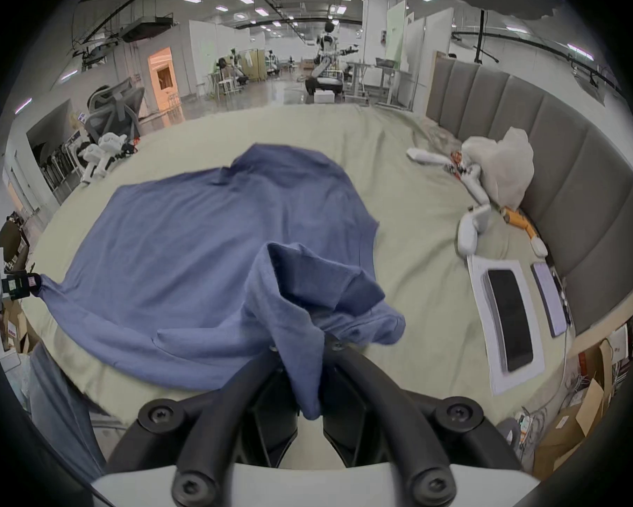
Along the camera's viewing axis, the spot at <384, 227> is 11.7 inches out.
Measured point to point, the spot at <414, 188> and the spot at <415, 221> are 3.8 inches apart.
The depth at the spot at <436, 262> is 10.2 inches.
Seen from the camera, the spot at <149, 296> lies at a depth of 8.4 inches.
The distance from the camera to the spot at <358, 117> is 25.1 inches.
The spot at <415, 221> sits 12.1 inches from the camera.
The spot at <384, 227> and the spot at <313, 200> are 4.9 inches apart.
